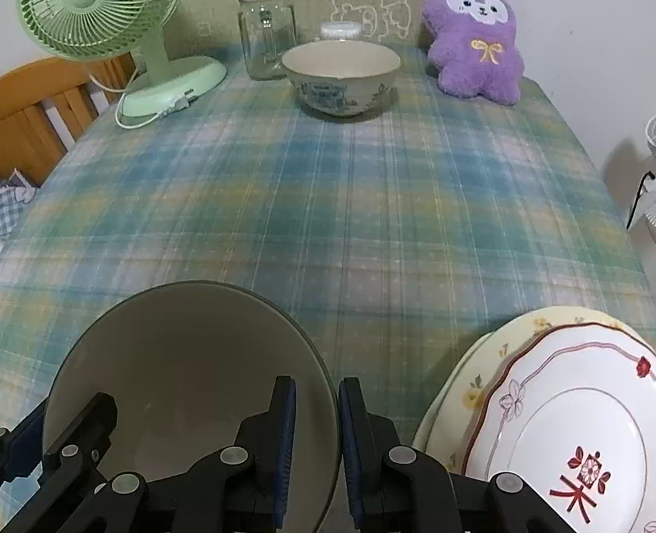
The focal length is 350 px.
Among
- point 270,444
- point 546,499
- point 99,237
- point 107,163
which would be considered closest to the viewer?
point 270,444

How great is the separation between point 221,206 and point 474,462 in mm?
265

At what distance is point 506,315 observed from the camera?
222 millimetres

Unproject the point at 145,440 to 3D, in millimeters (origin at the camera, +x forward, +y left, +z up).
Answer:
(137, 88, -83)

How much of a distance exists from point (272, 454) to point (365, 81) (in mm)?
312

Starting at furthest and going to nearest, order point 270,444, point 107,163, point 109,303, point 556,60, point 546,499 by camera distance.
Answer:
point 556,60, point 107,163, point 109,303, point 546,499, point 270,444

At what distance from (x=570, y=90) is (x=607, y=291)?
48.2 centimetres

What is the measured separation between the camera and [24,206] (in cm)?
63.3

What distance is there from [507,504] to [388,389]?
0.145m

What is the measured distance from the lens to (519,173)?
312 millimetres

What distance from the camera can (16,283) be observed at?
252mm

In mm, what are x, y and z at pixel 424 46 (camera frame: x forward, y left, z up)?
(485, -163, 371)

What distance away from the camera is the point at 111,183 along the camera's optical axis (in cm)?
32.5

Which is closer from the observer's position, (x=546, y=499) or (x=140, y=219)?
(x=546, y=499)

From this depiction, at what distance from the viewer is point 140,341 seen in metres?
0.139

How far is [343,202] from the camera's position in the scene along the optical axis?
0.937 feet

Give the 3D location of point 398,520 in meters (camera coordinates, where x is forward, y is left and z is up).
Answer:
(0.061, -0.016, -0.055)

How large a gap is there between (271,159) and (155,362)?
0.769ft

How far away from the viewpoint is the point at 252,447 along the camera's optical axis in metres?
0.079

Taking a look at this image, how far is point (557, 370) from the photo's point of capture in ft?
0.507

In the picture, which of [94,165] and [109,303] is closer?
[109,303]

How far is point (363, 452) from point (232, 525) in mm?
36
